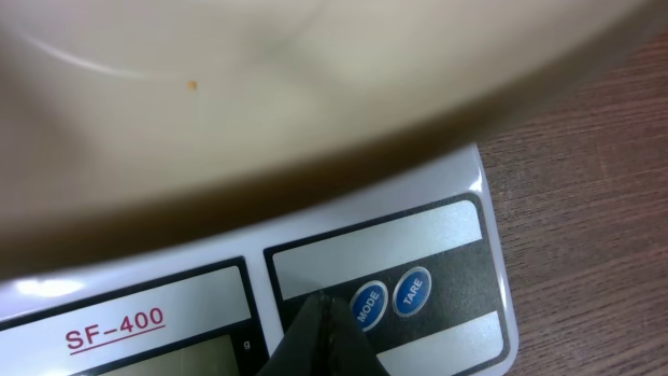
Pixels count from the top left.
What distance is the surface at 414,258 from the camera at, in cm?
Maybe 10.5 cm.
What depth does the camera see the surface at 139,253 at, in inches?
The camera is 3.4 in from the surface at 139,253.
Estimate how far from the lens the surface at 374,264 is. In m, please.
The surface at 374,264 sits about 0.102 m away.
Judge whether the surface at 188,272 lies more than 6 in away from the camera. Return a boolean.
False
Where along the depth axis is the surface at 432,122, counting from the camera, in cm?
Its depth is about 11.5 cm.
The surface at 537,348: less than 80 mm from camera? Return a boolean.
False
